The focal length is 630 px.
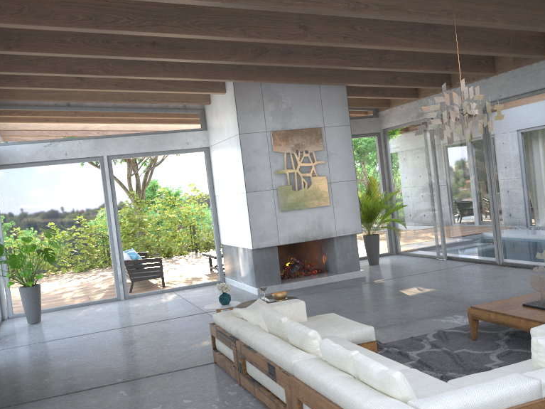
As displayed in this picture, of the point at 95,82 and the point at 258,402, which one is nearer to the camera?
the point at 258,402

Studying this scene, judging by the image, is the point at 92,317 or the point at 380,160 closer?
the point at 92,317

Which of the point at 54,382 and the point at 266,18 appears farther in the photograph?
the point at 266,18

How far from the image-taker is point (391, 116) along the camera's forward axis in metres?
13.1

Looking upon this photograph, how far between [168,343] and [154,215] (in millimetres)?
4682

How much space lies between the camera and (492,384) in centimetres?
337

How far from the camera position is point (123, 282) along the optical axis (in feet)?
38.7

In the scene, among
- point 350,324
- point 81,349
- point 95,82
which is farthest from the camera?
point 95,82

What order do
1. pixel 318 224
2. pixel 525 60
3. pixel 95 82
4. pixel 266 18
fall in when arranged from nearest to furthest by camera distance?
pixel 266 18 < pixel 525 60 < pixel 95 82 < pixel 318 224

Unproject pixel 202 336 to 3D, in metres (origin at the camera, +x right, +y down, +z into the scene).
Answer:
(-0.87, 1.64, 7.87)

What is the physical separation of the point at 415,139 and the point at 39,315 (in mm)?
7616

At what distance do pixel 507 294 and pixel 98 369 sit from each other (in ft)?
16.9

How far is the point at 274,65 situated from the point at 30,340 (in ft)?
16.9

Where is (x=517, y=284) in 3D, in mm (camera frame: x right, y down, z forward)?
(3428, 1123, 8696)

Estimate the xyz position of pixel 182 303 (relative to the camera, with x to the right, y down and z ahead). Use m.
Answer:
(-1.50, 1.65, 10.56)

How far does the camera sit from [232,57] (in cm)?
850

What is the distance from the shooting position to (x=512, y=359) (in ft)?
17.7

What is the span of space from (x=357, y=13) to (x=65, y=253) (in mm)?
7370

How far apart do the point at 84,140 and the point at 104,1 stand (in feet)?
16.8

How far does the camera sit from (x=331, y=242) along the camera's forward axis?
11172mm

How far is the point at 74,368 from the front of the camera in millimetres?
7046

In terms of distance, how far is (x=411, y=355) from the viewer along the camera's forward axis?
581 cm

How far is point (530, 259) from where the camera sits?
9.90 m
